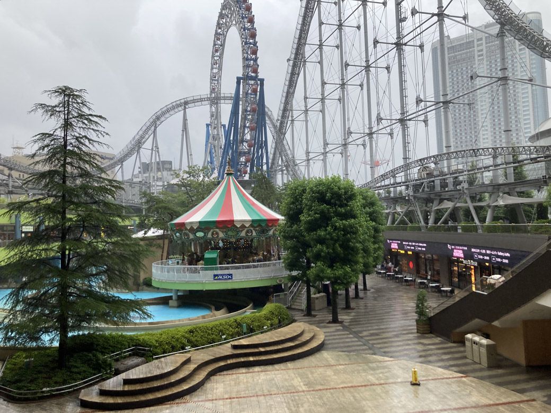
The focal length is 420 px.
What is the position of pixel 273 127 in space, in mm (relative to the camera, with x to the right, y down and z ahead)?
(-333, -10980, 58719)

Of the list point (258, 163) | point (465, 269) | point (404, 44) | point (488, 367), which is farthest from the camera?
point (258, 163)

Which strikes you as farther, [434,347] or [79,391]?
[434,347]

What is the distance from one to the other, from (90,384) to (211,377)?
3.37 metres

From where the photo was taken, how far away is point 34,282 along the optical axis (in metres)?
11.4

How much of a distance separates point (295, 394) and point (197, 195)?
26672mm

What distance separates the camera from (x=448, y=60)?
45938 millimetres

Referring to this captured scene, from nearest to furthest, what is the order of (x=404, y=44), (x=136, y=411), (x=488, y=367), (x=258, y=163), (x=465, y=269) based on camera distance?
(x=136, y=411) < (x=488, y=367) < (x=465, y=269) < (x=404, y=44) < (x=258, y=163)

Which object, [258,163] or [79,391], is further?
[258,163]

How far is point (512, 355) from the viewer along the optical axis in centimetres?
1330

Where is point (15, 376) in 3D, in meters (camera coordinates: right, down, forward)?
(-7.26, 4.75, 11.76)

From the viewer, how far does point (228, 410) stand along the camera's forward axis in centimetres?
1025

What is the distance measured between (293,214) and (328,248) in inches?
98.4

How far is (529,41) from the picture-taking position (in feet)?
74.9

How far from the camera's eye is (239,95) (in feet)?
161

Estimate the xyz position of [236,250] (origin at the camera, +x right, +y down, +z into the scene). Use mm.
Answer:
(-2399, 2725, 25922)

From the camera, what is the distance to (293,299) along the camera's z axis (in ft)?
74.2

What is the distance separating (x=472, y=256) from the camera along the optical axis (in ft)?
63.3

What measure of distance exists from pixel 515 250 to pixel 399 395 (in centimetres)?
847

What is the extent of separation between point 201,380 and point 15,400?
4801 millimetres

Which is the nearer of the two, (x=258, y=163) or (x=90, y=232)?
(x=90, y=232)

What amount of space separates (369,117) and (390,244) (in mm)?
13718

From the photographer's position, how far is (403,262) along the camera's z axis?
3225cm
